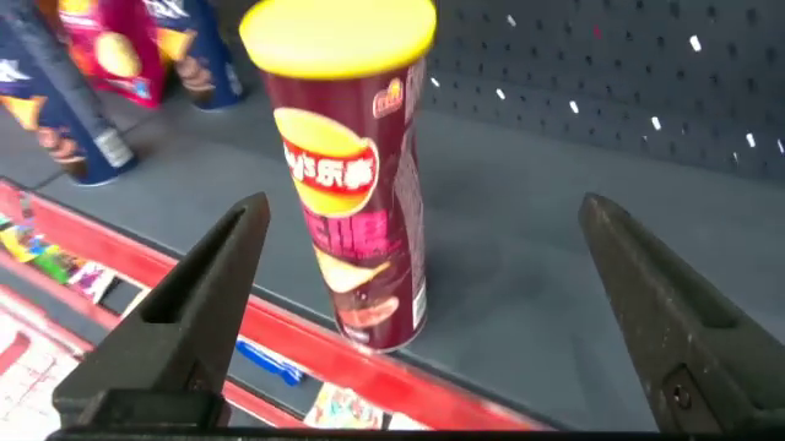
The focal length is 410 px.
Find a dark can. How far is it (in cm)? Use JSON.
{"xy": [191, 43], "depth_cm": 43.0}
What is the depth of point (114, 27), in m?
0.480
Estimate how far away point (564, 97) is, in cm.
39.7
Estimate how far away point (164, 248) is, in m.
0.335
